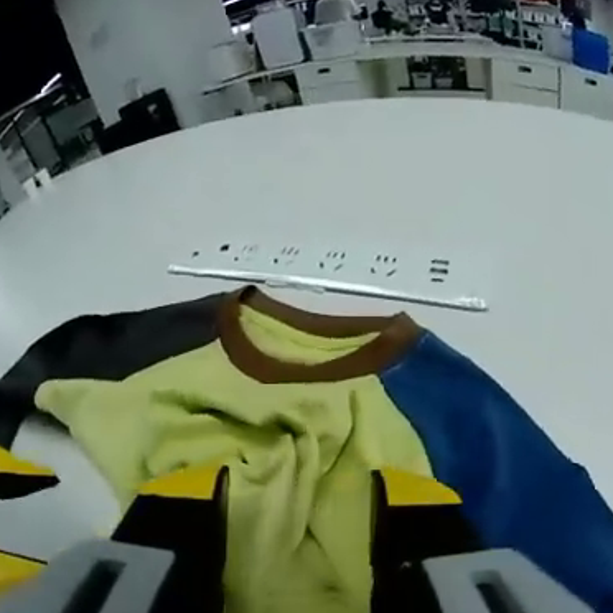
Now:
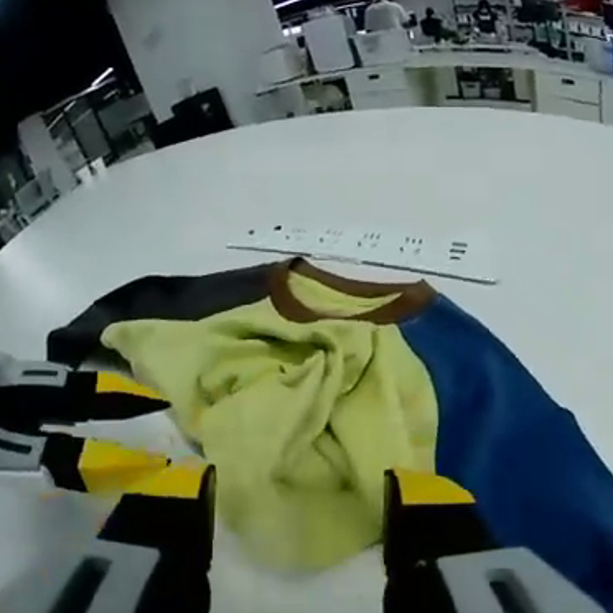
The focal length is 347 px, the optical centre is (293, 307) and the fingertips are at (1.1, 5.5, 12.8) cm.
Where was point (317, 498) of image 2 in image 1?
[298, 610]
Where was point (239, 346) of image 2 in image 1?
[188, 424]
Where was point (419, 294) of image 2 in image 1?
[399, 332]
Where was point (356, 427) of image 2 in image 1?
[338, 524]
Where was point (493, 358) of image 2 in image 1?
[494, 410]
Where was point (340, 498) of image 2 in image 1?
[324, 606]
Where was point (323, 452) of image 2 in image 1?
[301, 556]
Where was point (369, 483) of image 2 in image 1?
[356, 584]
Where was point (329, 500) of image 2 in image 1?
[313, 610]
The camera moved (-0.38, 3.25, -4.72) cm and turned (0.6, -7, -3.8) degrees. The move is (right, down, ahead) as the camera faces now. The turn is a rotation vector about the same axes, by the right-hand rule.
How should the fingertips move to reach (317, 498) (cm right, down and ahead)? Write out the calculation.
Match in image 1: (298, 610)
Lens distortion: too large to triangulate
Depth by eye ≈ 15.5 cm
Right of the camera ≈ 1.2 cm
Down from the camera ≈ 9.5 cm
From the fingertips = (right, down, depth) − fingertips = (1.2, 9.5, 15.5) − (1.1, 5.5, 12.8) = (0.1, 4.0, 2.7) cm
Between the fingers? no
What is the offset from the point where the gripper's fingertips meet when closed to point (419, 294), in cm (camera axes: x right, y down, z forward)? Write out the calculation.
Match in image 1: (399, 332)
Lens distortion: small
Without the rotation = (399, 332) rotated by (-0.6, 7, 3.8) degrees = (445, 346)
Parallax in y = 346 − 294 = 52 px
Pixels from centre = 346 − 307 = 39 px
Depth = (focal length × move down − pixels from centre × move ahead) ÷ parallax = (347 × 3.25 − 39 × (-4.72)) ÷ 52 = (1127.75 − (-184.08)) ÷ 52 = 1311.83 ÷ 52 = 25.2 cm
Right of the camera ≈ 9.6 cm
Down from the camera ≈ -1.0 cm
From the fingertips = (right, down, depth) − fingertips = (9.6, -1.0, 25.2) − (1.1, 5.5, 12.8) = (8.5, -6.5, 12.4) cm
Between the fingers? no
